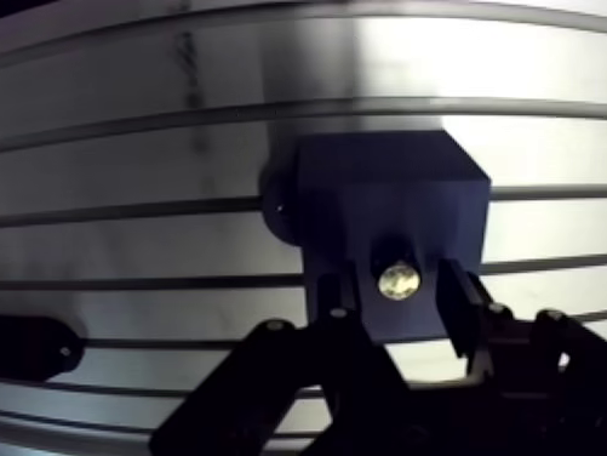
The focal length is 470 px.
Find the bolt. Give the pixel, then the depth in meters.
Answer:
[399, 281], 0.178 meters

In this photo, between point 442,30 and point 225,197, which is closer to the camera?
point 442,30

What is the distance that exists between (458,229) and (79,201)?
0.21m

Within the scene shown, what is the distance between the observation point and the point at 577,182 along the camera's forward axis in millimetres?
239

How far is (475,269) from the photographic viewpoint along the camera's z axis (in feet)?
0.60

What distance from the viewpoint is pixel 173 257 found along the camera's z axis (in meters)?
0.27

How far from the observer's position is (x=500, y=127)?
0.23 meters

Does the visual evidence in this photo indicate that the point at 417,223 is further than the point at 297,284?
No

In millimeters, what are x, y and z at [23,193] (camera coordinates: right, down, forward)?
(-172, -21, 248)

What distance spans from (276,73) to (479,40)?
10.2cm

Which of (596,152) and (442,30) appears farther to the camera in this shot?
(596,152)

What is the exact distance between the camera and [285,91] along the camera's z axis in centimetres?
22.1

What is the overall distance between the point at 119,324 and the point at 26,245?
8.3 cm

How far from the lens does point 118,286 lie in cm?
28.2

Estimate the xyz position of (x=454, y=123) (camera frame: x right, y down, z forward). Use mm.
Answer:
(78, -54, 226)

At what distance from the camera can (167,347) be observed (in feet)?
0.99

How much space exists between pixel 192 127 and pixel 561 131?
0.20 metres

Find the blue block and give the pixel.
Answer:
(387,194)

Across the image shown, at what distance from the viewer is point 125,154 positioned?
0.24 meters
